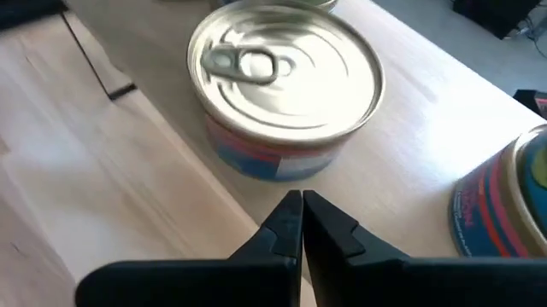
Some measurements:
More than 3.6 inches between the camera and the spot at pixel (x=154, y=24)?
Yes

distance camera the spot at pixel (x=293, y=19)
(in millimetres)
149 millimetres

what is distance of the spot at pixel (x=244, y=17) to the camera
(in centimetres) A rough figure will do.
14 centimetres

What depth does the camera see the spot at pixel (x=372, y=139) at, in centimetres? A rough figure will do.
16 centimetres

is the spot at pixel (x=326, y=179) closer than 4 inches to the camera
No

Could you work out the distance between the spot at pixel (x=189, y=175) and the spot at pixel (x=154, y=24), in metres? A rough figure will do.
0.15 metres

